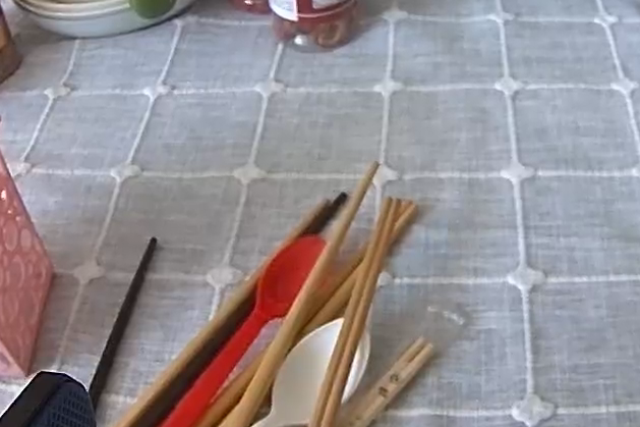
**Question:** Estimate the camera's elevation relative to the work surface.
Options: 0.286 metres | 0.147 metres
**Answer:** 0.286 metres

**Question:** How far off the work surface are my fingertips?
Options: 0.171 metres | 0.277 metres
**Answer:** 0.171 metres

